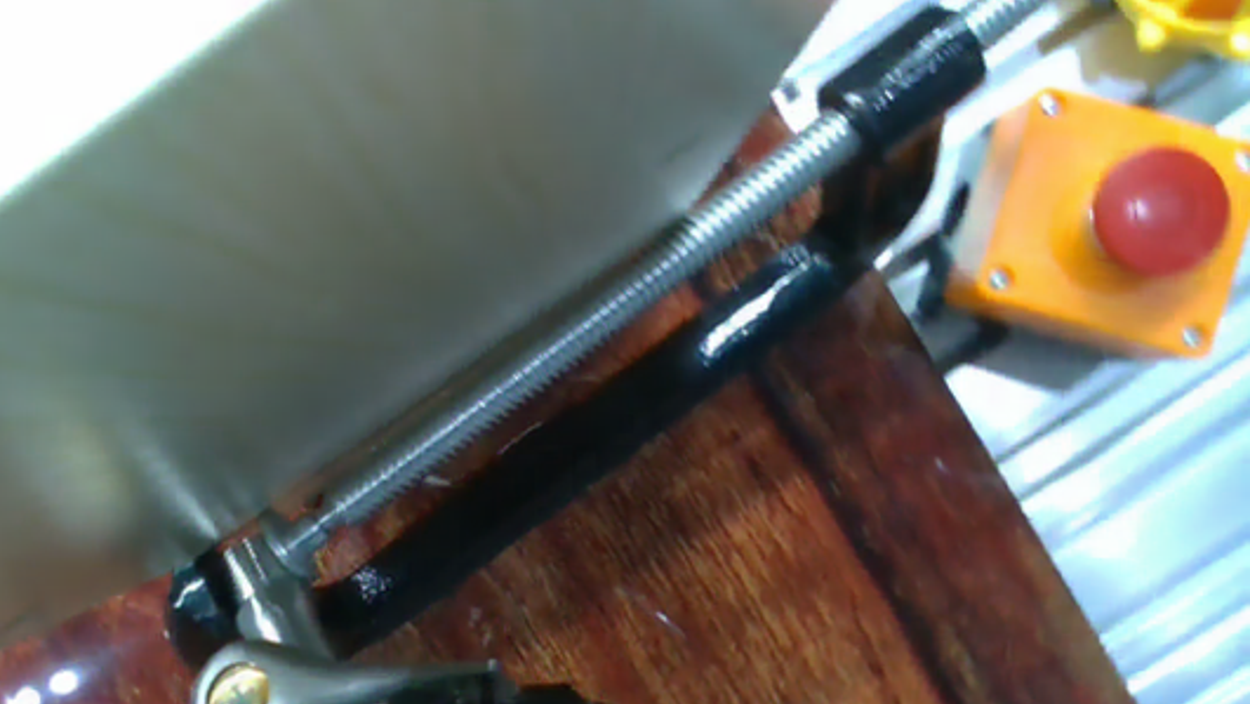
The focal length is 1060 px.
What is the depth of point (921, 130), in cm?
29.8
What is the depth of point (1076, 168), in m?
0.351
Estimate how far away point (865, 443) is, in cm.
41.4
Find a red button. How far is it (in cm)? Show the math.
Position in the image: (1164, 194)
Edge pixels: (1134, 158), (1190, 270)
Apparent size = sqrt((1190 - 1134)^2 + (270 - 158)^2) = 125 px
Actual size ≈ 3.9 cm
Depth = focal length * actual size / apparent size = 1060 * 3.9 / 125 = 33.1 cm
